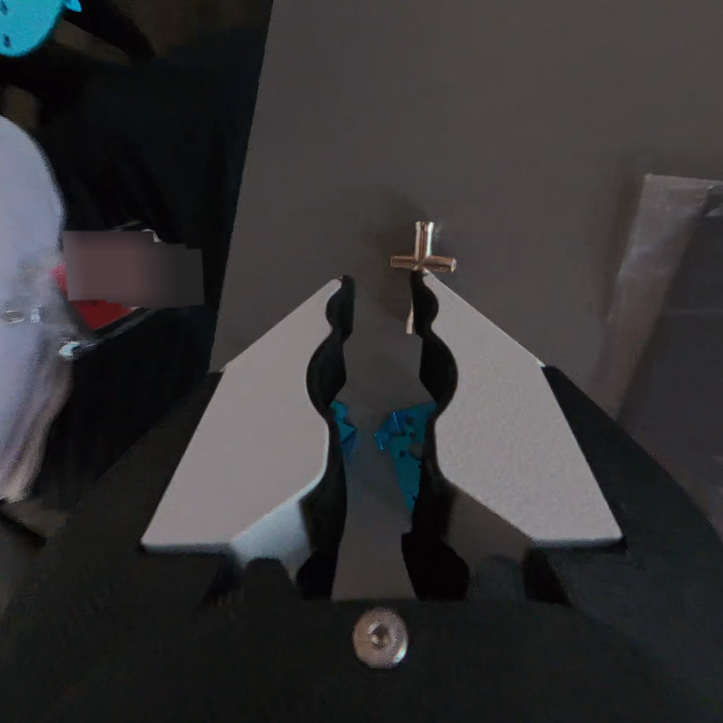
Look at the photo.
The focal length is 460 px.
Between the spot at pixel column 12, row 470 and the spot at pixel column 307, row 426, the one that comes first in depth is the spot at pixel column 307, row 426.
The spot at pixel column 506, row 359 is at a depth of 3.8 inches.
The camera sees the spot at pixel column 442, row 138 at a depth of 6.8 inches.
In camera coordinates, the spot at pixel column 268, row 390 has a depth of 3.6 inches.
